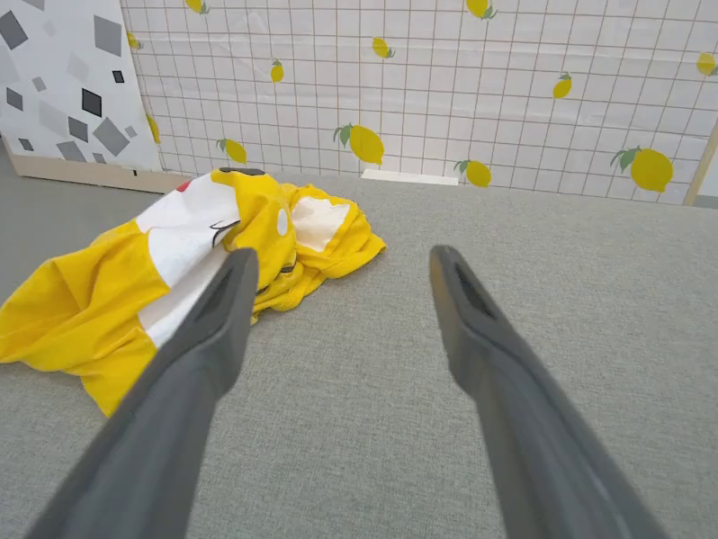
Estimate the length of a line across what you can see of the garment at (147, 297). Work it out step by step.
Physical size ≈ 24.9 cm
Edges: (29, 366), (326, 194)
Size in pixels = √((326 - 29)² + (366 - 194)²) = 343 px
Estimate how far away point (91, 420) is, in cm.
25.3
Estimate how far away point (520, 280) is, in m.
0.33
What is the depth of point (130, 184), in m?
1.25
